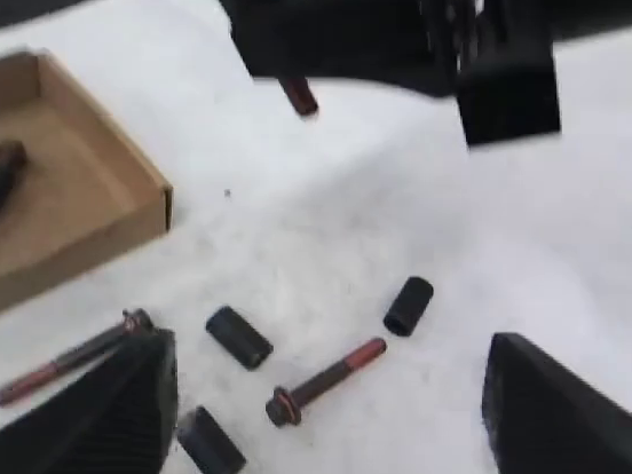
range to the point at x=466, y=89: 0.140 m.
range to the point at x=76, y=429: 0.078 m.
range to the point at x=348, y=139: 0.426 m.
range to the point at x=102, y=357: 0.288 m.
range to the point at x=164, y=47: 0.462 m.
range to the point at x=13, y=126: 0.378 m.
range to the point at x=188, y=135: 0.401 m.
